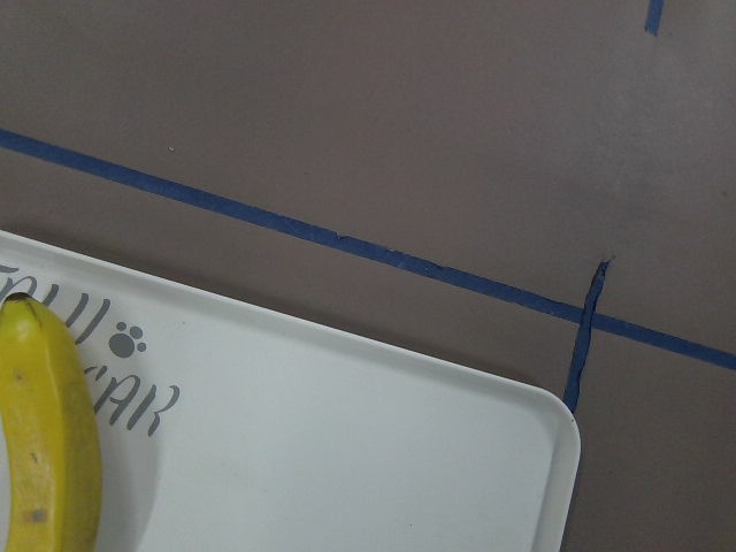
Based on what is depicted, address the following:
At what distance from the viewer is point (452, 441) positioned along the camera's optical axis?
1.035 feet

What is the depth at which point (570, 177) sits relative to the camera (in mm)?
347

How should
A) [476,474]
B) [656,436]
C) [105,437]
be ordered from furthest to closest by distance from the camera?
[656,436]
[476,474]
[105,437]

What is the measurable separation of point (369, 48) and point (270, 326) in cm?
18.4

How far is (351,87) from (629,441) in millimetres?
281

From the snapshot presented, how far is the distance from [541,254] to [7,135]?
322 mm

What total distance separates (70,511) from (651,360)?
34.0cm

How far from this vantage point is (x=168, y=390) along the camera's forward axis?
0.30 m

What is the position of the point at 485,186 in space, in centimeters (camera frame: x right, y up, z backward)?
(7.4, 5.8, -33.8)

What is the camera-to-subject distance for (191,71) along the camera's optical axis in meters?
0.32

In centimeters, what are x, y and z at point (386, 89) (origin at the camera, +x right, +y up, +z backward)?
(1.2, 11.9, -33.6)

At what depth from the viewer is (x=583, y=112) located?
35.4 cm

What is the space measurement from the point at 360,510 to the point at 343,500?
1.1 cm

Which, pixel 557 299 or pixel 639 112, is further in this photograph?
pixel 639 112

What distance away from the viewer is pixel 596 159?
35.1 centimetres

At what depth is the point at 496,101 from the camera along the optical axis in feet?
1.13

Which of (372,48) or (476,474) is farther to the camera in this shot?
(372,48)

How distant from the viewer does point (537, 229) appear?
340 millimetres

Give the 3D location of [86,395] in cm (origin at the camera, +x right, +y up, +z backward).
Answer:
(-14.7, -6.1, -28.0)

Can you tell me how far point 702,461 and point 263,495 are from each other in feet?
0.90

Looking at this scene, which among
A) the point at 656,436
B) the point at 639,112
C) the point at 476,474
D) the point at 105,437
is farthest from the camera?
the point at 639,112

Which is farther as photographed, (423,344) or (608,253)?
(608,253)

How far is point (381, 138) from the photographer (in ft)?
1.09
